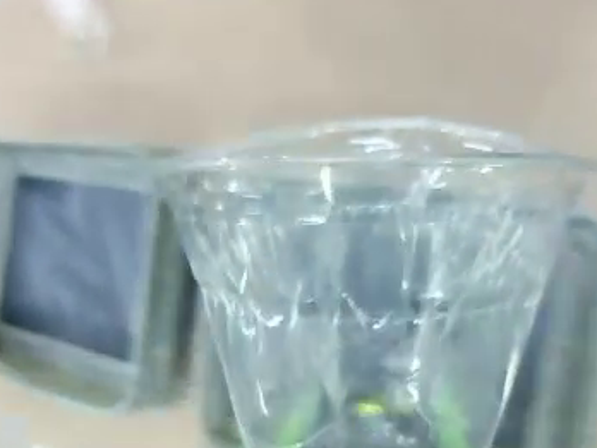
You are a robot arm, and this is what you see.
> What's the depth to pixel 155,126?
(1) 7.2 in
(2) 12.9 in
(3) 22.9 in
3
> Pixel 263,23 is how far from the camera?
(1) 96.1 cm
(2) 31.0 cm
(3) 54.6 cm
3
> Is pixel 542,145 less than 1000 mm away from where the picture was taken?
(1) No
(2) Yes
2
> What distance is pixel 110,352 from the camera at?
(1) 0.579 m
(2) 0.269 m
1
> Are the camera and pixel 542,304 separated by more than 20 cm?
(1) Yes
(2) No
1
